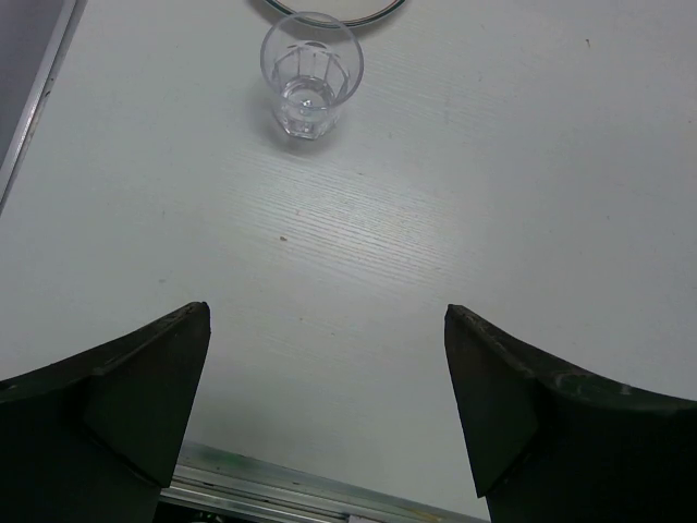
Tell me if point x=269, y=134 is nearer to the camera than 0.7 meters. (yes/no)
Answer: Yes.
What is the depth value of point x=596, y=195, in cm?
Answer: 46.3 centimeters.
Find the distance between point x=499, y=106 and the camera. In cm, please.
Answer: 45.6 centimeters.
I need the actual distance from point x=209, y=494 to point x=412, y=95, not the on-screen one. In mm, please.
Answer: 439 millimeters.
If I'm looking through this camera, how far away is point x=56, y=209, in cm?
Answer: 39.4 centimeters.
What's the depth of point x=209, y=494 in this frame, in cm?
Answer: 39.4 centimeters.
